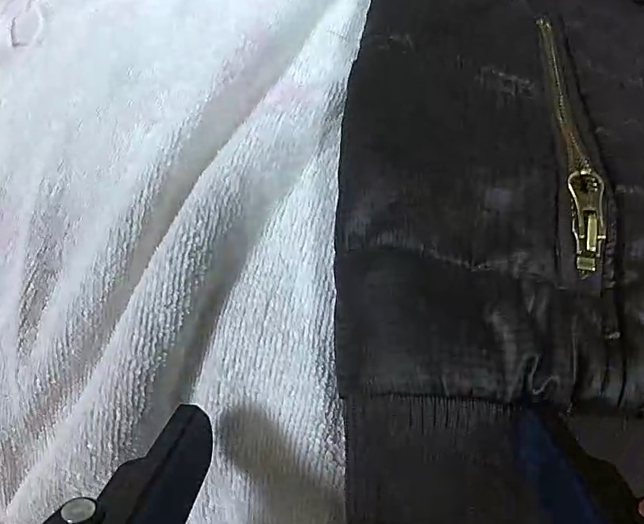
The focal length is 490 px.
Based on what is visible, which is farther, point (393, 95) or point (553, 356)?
point (393, 95)

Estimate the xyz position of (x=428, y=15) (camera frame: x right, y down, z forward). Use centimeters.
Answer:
(4.3, -10.6, 18.6)

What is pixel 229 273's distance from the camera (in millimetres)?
144

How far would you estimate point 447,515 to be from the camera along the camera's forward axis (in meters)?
0.10

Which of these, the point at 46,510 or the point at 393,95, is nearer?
the point at 46,510

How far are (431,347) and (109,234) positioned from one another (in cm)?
10.9

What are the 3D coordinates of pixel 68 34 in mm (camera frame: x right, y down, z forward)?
(-132, -117, 208)

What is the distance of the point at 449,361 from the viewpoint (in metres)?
0.11

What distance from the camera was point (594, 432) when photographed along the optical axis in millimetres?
112

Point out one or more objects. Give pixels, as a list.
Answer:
- black quilted jacket [639, 152]
- brass pocket zip [581, 207]

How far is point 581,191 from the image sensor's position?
0.450 feet

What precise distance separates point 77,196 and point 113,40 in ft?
0.31

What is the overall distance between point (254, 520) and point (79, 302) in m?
0.08

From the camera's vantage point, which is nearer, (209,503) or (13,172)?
(209,503)

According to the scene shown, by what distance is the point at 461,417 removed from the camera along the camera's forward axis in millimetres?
110

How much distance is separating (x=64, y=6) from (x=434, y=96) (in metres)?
0.21

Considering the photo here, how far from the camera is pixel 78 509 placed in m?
0.07

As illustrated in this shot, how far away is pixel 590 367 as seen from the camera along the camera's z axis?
0.362 feet
